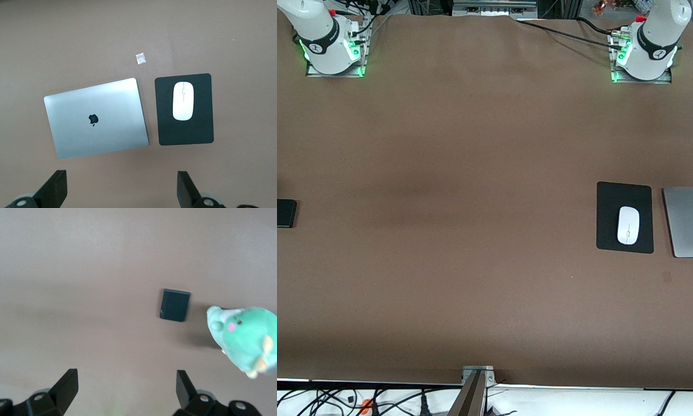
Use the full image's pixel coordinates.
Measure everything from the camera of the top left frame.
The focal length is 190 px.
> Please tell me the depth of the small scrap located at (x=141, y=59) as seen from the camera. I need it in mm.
The small scrap located at (x=141, y=59) sits about 558 mm away.
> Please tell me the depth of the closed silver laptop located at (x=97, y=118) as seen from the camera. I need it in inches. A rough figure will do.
It's roughly 23 in from the lens.
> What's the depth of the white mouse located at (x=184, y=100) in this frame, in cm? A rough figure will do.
I'd estimate 56 cm.
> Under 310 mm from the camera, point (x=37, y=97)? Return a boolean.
false
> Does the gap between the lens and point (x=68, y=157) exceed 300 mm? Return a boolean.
true
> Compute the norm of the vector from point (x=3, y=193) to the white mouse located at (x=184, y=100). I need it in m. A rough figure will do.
About 0.70 m.
